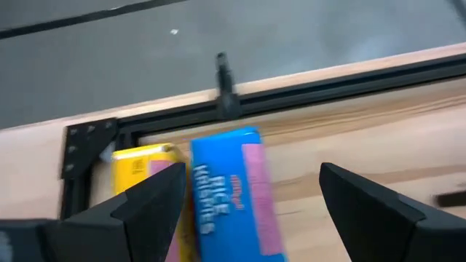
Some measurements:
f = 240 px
Test item: indicate whether the yellow box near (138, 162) is located left or right of the gripper. Left
